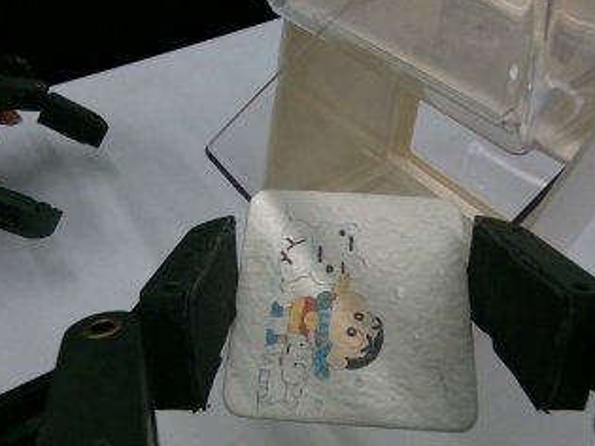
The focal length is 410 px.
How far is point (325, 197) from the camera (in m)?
0.10
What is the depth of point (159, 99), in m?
0.37
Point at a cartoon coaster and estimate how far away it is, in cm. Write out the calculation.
Location: (352, 339)
Endpoints: (237, 301), (469, 316)
Span in the image = √((469 − 237)² + (316 − 301)²) = 232 px
Real span ≈ 5.0 cm
Depth = focal length × real span / span in the image = 410 × 5.0 / 232 = 8.8 cm
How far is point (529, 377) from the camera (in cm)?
7.2
